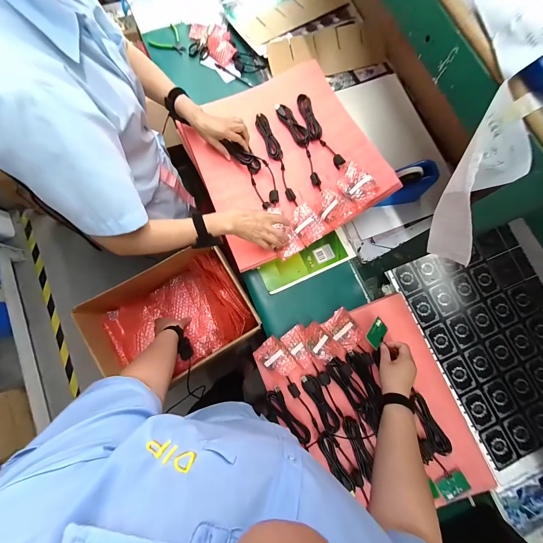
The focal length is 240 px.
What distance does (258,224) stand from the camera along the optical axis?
549 millimetres

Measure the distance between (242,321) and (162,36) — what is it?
99.1 cm

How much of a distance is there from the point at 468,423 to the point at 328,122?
2.874 ft

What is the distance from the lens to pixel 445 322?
673 mm

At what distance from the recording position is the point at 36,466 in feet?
0.62

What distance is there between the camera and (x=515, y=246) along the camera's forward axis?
700mm

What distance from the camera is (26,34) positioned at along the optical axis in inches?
10.92

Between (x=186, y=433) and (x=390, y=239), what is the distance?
2.262 ft

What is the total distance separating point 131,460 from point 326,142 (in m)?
0.72

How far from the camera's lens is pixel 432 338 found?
657mm

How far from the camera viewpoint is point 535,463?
617mm

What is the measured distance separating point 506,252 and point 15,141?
106.4cm

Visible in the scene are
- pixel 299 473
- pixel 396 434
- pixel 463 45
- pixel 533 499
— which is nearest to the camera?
pixel 299 473

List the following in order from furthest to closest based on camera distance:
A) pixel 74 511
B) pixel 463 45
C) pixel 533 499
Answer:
pixel 533 499 > pixel 463 45 > pixel 74 511

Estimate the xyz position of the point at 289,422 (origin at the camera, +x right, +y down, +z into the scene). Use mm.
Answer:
(45, 379, 604)

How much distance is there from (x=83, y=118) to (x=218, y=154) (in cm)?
39.5

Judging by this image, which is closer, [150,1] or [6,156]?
[6,156]

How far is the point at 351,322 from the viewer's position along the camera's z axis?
656mm

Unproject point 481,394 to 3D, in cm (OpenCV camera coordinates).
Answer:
(55.6, 32.6, 64.0)

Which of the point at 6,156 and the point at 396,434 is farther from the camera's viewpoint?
the point at 396,434

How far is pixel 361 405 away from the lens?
611 millimetres

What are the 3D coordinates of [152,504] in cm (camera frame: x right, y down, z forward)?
(-9.3, 18.3, 19.0)

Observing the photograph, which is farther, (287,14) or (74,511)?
(287,14)
